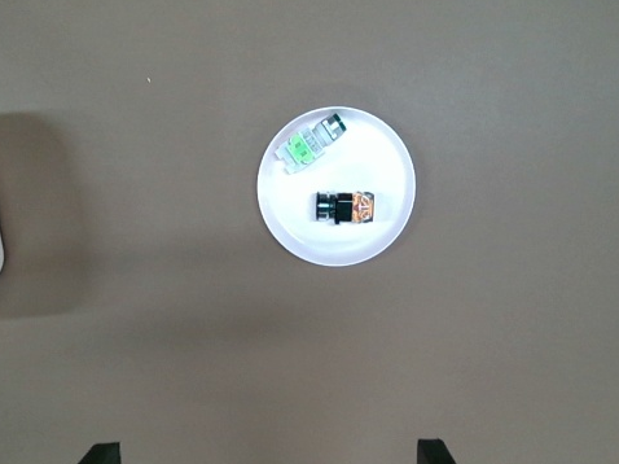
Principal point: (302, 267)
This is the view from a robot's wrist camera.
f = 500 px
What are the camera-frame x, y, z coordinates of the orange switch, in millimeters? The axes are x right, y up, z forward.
(53, 73, 585)
